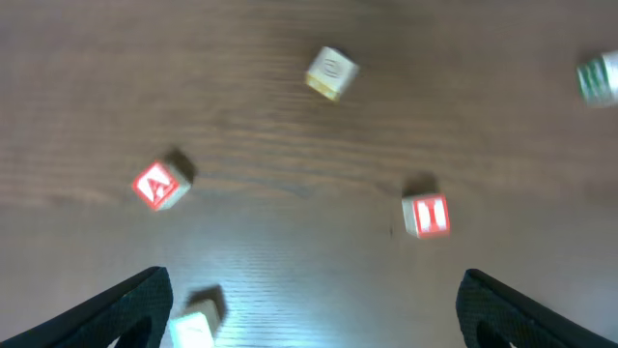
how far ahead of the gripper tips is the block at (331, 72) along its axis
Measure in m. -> Around 0.214 m forward.
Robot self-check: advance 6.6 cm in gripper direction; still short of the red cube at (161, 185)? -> Yes.
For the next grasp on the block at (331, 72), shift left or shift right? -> Going by the photo, right.
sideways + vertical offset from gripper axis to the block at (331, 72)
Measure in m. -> To line the gripper up with the block at (331, 72) in its own frame, it should move 0.018 m right and 0.031 m up.
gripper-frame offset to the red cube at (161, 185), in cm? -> The gripper should go 12.5 cm left, 5.1 cm down and 15.9 cm forward.
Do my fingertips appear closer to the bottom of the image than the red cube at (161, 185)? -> Yes.
